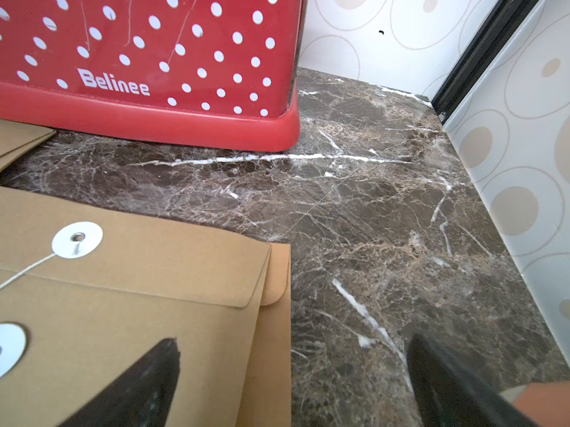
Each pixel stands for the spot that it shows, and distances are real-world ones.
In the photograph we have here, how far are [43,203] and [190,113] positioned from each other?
0.11 m

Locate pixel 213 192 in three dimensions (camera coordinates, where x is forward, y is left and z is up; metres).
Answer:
(0.202, 0.059, 0.017)

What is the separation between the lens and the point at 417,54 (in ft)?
1.18

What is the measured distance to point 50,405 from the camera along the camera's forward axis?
11.5cm

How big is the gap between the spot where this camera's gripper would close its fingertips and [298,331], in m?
0.06

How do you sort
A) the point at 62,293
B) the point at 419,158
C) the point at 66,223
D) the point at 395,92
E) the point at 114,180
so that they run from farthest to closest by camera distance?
the point at 395,92, the point at 419,158, the point at 114,180, the point at 66,223, the point at 62,293

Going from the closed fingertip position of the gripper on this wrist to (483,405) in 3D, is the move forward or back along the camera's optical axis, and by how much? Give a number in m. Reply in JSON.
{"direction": "back", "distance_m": 0.036}

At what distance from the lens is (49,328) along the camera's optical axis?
0.430 feet

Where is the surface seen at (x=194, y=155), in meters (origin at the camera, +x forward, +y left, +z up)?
(0.220, 0.082, 0.049)

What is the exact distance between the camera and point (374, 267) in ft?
0.61

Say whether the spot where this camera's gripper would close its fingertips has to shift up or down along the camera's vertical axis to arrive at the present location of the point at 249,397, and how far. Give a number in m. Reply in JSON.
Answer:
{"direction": "down", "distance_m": 0.040}

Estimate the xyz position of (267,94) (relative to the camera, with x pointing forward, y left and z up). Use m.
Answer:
(0.184, 0.013, 0.085)

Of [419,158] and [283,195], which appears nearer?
[283,195]

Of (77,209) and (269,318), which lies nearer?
(269,318)

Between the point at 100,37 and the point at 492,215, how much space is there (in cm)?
43.6

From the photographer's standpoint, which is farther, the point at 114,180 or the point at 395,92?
the point at 395,92

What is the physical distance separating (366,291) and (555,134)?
0.29 metres

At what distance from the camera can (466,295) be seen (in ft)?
0.61

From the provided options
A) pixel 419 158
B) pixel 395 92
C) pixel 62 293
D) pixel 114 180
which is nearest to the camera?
pixel 62 293

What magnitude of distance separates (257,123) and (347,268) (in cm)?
13.1

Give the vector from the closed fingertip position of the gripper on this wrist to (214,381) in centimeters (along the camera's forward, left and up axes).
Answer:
(3.3, 4.2, -3.3)

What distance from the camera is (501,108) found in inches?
12.58

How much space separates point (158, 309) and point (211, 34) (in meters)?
0.16

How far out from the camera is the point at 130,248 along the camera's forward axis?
0.16 meters

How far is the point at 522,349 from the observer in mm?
169

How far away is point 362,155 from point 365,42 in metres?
0.21

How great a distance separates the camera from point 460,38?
0.34 meters
